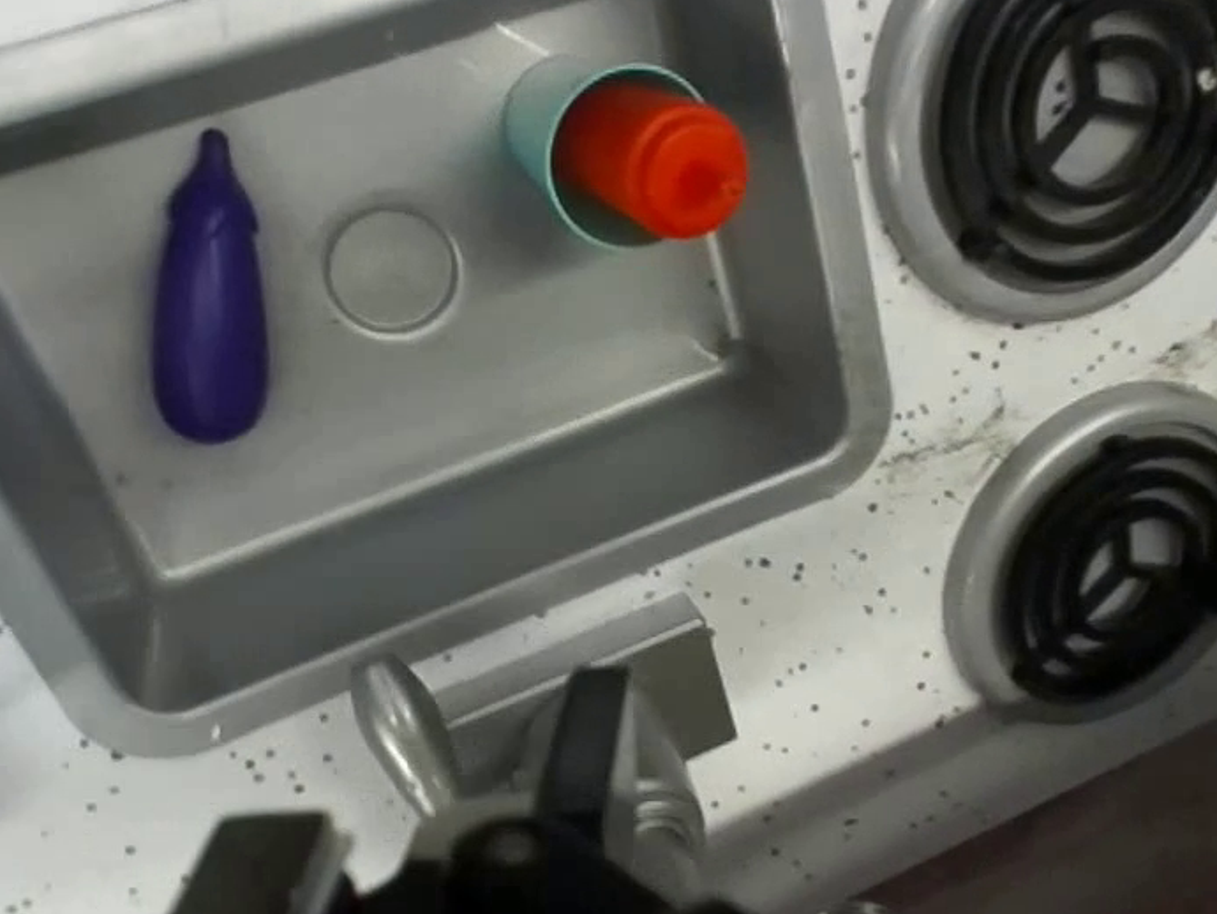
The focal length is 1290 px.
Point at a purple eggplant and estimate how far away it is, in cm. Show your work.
Location: (214, 344)
Opposite edges: (210, 129), (210, 442)
Size in pixels = 442 − 129 = 313 px
True size ≈ 8.6 cm
Distance = focal length × true size ÷ size in pixels = 1290 × 8.6 ÷ 313 = 35.4 cm
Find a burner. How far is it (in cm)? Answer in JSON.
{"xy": [1067, 89], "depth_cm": 37.4}
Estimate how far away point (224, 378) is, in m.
0.365
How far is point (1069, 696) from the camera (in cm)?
48.2
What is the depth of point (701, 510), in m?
0.399
